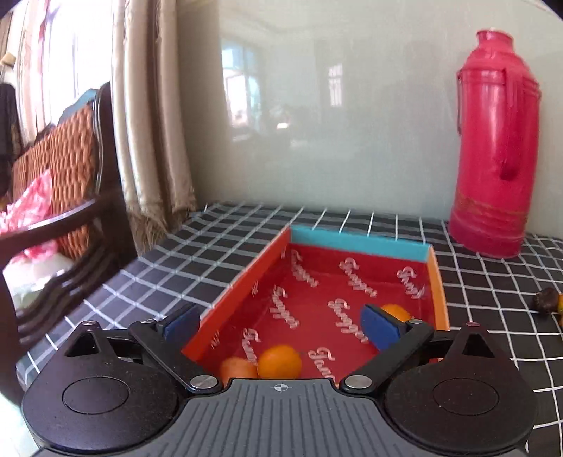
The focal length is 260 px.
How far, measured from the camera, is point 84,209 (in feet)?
1.57

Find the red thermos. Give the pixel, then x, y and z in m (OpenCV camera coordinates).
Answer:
[496, 147], at (0.285, -0.126, 0.243)

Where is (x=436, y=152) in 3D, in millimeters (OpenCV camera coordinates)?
(283, -165, 398)

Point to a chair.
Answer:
[63, 211]

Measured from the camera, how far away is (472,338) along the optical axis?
0.245 ft

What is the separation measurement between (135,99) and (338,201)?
0.47 metres

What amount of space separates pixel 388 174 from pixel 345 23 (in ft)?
1.02

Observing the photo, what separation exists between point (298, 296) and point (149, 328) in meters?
0.20

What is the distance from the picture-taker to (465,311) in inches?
8.78

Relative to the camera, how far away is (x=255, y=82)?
469 millimetres

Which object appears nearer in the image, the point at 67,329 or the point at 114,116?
the point at 67,329

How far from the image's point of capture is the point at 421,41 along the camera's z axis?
31.5cm

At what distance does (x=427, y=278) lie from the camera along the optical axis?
0.769 ft

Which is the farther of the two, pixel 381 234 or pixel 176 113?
pixel 176 113

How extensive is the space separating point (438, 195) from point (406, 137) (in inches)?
4.96

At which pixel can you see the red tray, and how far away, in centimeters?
(243, 285), 21.6 centimeters

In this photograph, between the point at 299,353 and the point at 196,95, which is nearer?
the point at 299,353

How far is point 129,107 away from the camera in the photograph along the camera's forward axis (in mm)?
423

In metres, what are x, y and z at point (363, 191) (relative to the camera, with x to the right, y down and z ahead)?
(0.159, -0.099, 0.485)

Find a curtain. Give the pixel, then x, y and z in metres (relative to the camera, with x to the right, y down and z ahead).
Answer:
[151, 116], at (-0.276, -0.271, 0.464)

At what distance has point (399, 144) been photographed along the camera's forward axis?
0.42m
